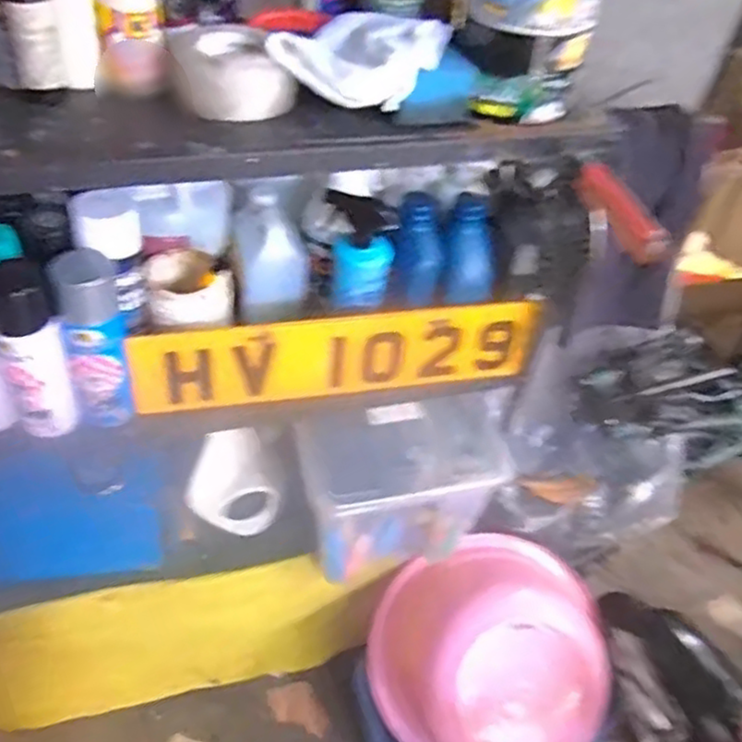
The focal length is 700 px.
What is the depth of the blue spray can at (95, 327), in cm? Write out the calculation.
Edge pixels: (74, 248), (117, 426)
Physical span ≈ 20.2 cm
Span in pixels = √((117 − 74)² + (426 − 248)²) = 183 px
Distance from the camera = focal length × physical span / span in pixels = 700 × 20.2 / 183 = 77.3 cm
